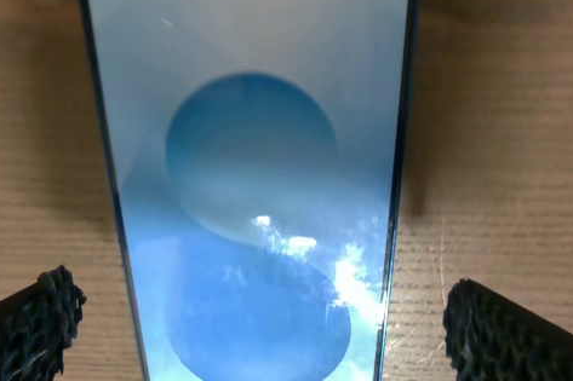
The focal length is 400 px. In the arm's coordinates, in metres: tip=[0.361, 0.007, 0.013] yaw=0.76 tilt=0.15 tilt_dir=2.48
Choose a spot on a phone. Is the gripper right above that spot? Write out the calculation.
Phone: at (248, 38)
Spot straight below the gripper: (259, 264)
Error right in the image ≈ -0.003 m
Error up in the image ≈ 0.061 m
Image right, in the arm's axes = (cos(yaw), sin(yaw)) = (cos(0.76), sin(0.76)) = (0.725, 0.689)
Image up, in the arm's axes = (-sin(yaw), cos(yaw)) = (-0.689, 0.725)
Move = error right × image right + error up × image up = -0.003 × (0.725, 0.689) + 0.061 × (-0.689, 0.725) = (-0.044, 0.042) m
New position = tip + move = (0.361, 0.007) + (-0.044, 0.042) = (0.317, 0.049) m
Length of the move = √((-0.044)² + 0.042²) = 0.061 m
Lined up (within 0.02 m)? 0.061 ≥ 0.02, so no
